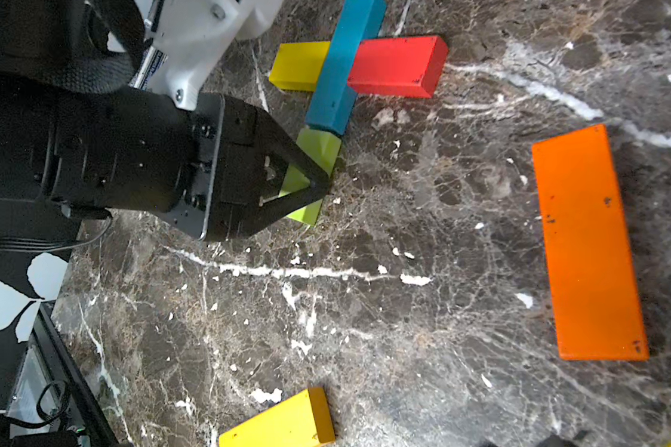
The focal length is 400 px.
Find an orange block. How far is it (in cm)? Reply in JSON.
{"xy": [600, 332], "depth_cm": 15.4}
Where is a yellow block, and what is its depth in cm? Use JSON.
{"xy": [282, 434], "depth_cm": 24.3}
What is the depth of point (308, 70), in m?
0.302
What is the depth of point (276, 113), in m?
0.339
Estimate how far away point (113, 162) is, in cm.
17.5
